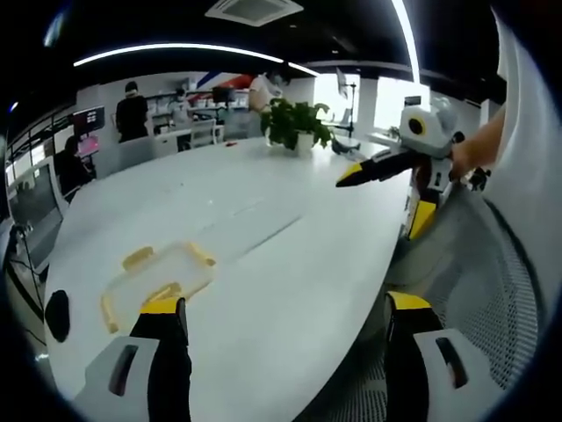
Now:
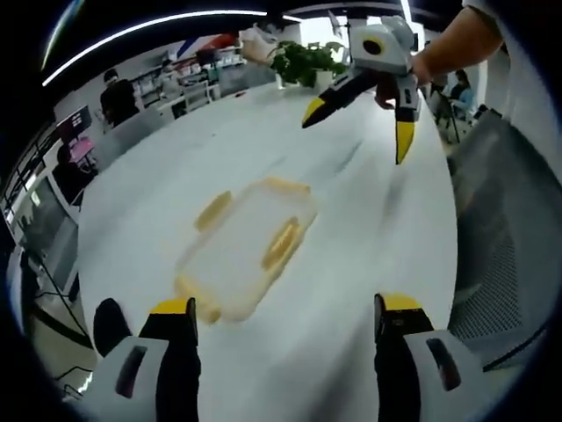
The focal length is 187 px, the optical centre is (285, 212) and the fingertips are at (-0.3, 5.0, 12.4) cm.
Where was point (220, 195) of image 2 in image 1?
[143, 248]
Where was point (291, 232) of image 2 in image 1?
[169, 293]
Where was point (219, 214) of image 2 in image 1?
[141, 262]
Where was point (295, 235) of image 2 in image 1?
[175, 295]
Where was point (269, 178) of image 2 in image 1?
[188, 242]
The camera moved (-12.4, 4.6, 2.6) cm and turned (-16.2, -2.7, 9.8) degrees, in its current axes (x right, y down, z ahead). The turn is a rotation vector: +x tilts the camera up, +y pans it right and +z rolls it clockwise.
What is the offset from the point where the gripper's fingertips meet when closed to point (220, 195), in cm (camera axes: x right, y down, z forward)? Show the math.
Same point in image 1: (143, 248)
Lens distortion: too large to triangulate
Depth by eye ~ 21.7 cm
Right of the camera ~ -7.9 cm
Down from the camera ~ -2.0 cm
From the fingertips = (right, down, depth) - fingertips = (-7.9, -2.0, 21.7) - (-0.3, 5.0, 12.4) = (-7.6, -7.0, 9.3) cm
Between the fingers? no
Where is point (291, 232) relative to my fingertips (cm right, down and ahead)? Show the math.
Same point in image 1: (169, 293)
Lens distortion: too large to triangulate
Depth by eye ~ 18.2 cm
Right of the camera = (x - centre x) * depth / focal length = (291 - 285) * 18.2 / 187 = 0.6 cm
Down from the camera = (y - centre y) * depth / focal length = (232 - 212) * 18.2 / 187 = 1.9 cm
From the fingertips = (right, down, depth) - fingertips = (0.6, 1.9, 18.2) - (-0.3, 5.0, 12.4) = (0.9, -3.1, 5.8) cm
Between the fingers? no
